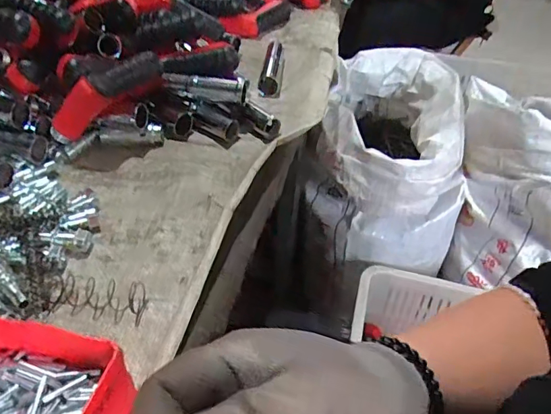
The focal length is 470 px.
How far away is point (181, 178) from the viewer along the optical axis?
0.48 metres

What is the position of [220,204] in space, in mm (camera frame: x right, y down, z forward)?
(-51, -2, 440)

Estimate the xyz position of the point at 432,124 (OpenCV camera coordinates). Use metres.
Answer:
(0.277, -0.145, 0.843)

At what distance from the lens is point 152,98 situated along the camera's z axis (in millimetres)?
561

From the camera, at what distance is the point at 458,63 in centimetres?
144.2

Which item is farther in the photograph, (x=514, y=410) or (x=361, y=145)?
(x=361, y=145)

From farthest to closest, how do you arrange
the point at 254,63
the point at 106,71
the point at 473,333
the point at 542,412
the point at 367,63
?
the point at 367,63 > the point at 254,63 > the point at 106,71 > the point at 473,333 > the point at 542,412

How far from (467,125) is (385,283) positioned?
1.067 ft

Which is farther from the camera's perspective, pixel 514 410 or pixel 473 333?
pixel 473 333

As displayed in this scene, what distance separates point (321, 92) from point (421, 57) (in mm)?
481

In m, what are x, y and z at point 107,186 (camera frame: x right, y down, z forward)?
(-0.177, -0.021, 0.499)

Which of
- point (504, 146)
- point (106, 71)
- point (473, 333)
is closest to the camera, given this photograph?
point (473, 333)

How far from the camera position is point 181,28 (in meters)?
0.59

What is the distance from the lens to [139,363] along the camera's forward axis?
1.119 feet

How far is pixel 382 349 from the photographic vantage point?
9.30 inches

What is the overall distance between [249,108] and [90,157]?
192mm

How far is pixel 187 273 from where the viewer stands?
1.303 feet

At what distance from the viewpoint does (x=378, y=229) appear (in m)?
0.83

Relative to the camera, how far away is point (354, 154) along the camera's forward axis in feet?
2.48

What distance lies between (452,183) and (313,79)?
1.121 feet

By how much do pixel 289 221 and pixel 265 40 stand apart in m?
0.32

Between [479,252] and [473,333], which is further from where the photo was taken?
[479,252]

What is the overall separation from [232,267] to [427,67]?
0.78 meters
